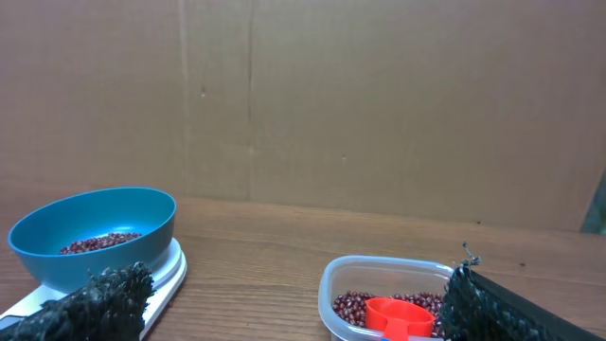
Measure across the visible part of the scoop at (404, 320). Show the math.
Physical size ≈ 5.8 cm
Edges: (367, 316), (432, 324)
Size in the image = sqrt((432 - 367)^2 + (324 - 316)^2) = 65 px
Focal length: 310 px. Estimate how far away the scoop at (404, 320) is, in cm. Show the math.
Distance = focal length * physical size / size in the image = 310 * 5.8 / 65 = 27.7 cm
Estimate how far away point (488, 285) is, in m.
0.078
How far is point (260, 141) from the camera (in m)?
0.628
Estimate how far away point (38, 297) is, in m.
0.346
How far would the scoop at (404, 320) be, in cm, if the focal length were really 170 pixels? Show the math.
Distance = focal length * physical size / size in the image = 170 * 5.8 / 65 = 15.2 cm
